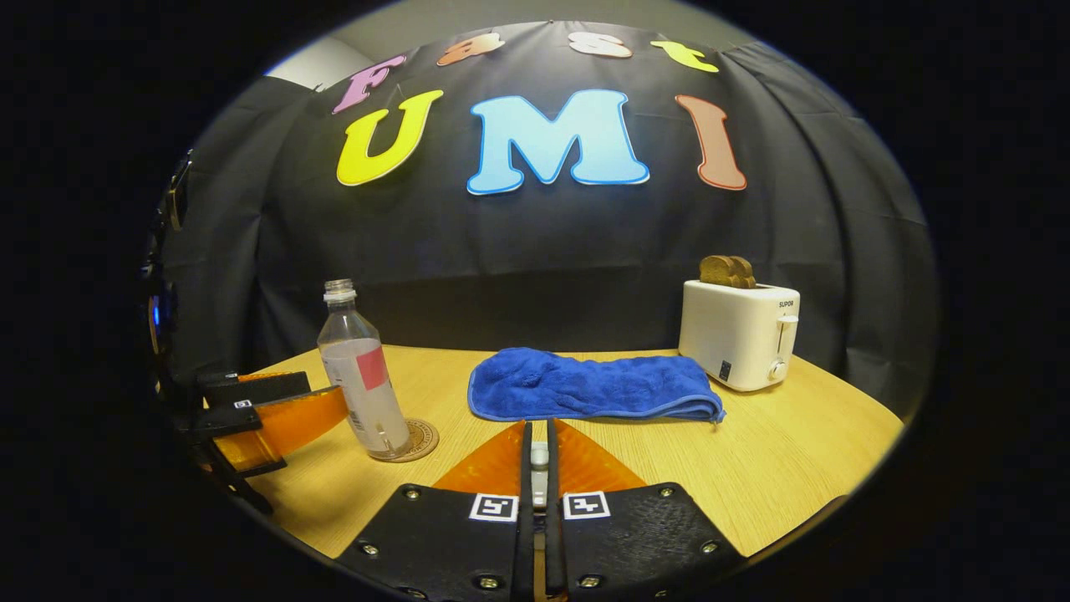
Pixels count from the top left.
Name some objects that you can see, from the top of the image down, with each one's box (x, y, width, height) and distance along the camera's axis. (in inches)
blue letter M: [467, 89, 183, 106]; 17.5 in
yellow letter U: [337, 90, 106, 96]; 19.4 in
clear plastic bottle: [318, 279, 93, 180]; 7.0 in
white toaster: [679, 280, 121, 111]; 10.8 in
blue towel: [468, 348, 258, 75]; 13.7 in
round brown coaster: [382, 419, 57, 44]; 9.4 in

